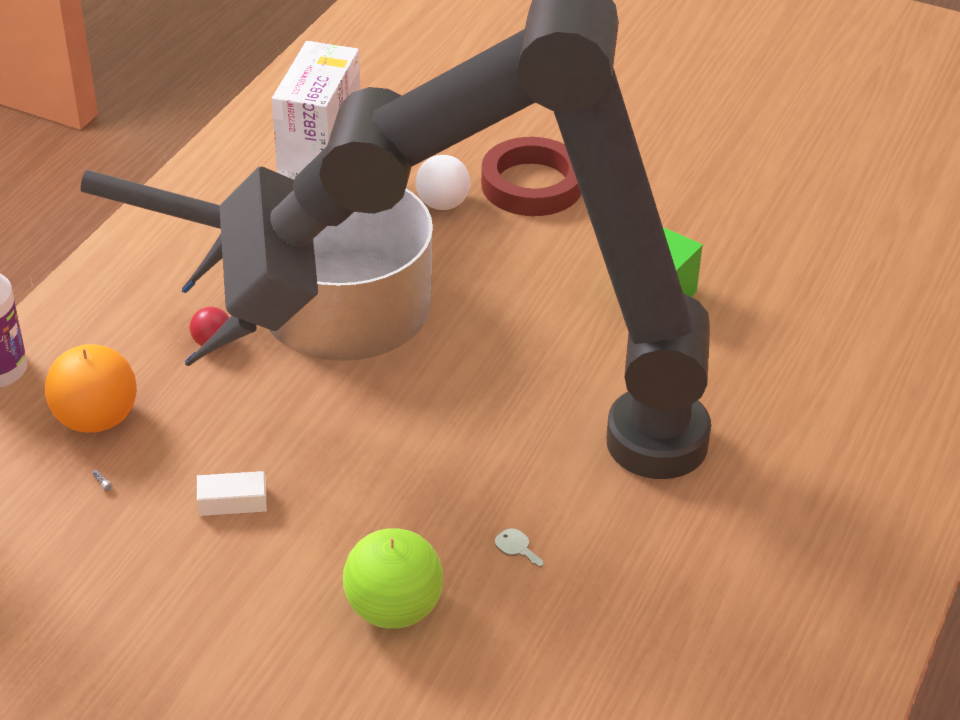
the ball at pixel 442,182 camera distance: 6.0 feet
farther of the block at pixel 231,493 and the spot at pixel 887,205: the spot at pixel 887,205
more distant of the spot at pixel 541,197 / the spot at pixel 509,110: the spot at pixel 541,197
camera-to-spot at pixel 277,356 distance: 5.5 feet
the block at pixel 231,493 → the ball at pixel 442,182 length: 1.5 feet
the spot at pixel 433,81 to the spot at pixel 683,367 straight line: 1.1 feet
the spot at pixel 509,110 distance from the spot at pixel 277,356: 1.4 feet
